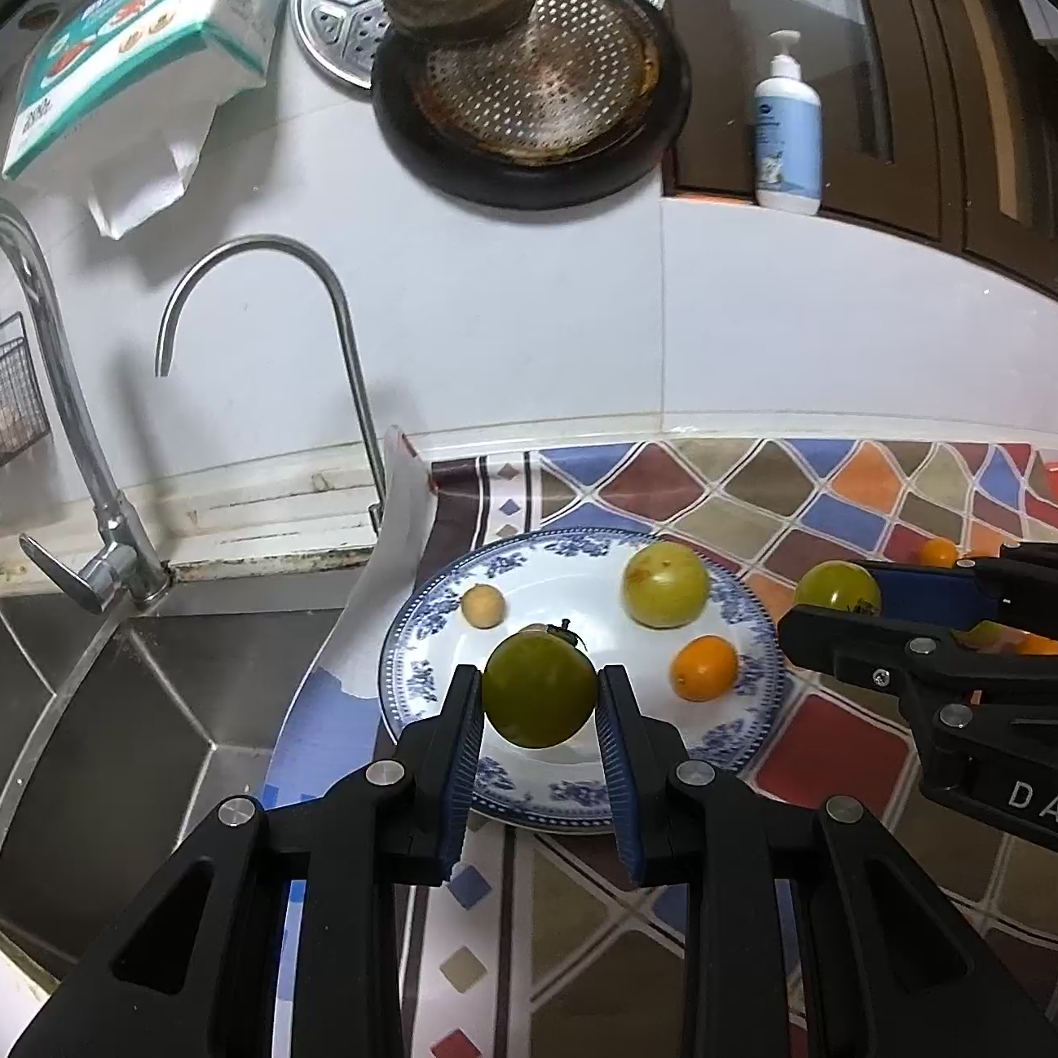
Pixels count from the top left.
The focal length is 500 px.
From the image, the width of the large yellow-green fruit at (537, 684) is estimated at 1.1 inches.
The camera is separated from the soap bottle at (786, 183) by 11.7 inches.
From the large yellow-green fruit at (537, 684) to the soap bottle at (786, 183) it is 17.3 inches.
